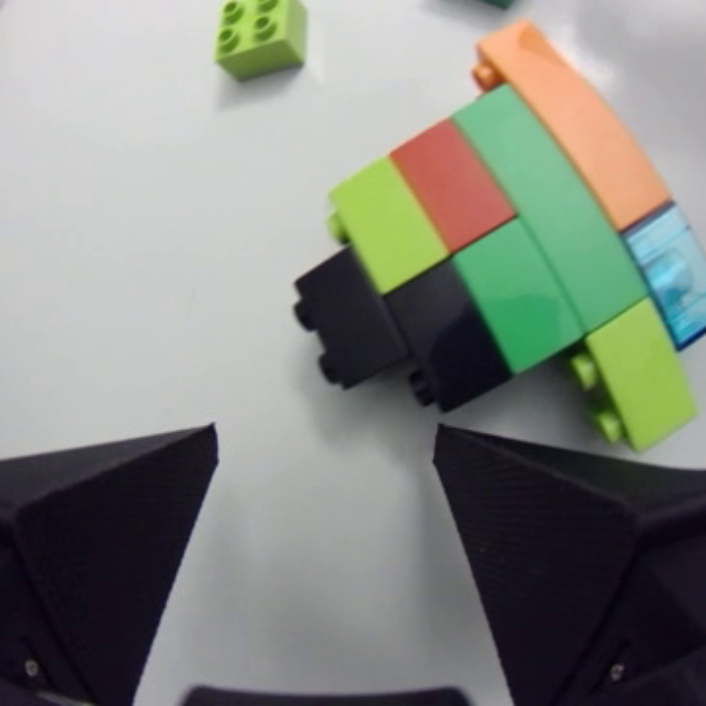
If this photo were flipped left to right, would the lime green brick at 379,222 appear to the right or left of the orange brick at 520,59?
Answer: Right.
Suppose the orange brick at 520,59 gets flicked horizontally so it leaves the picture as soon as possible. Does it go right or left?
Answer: Right.
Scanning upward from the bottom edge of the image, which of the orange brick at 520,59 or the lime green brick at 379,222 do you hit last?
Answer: The orange brick.
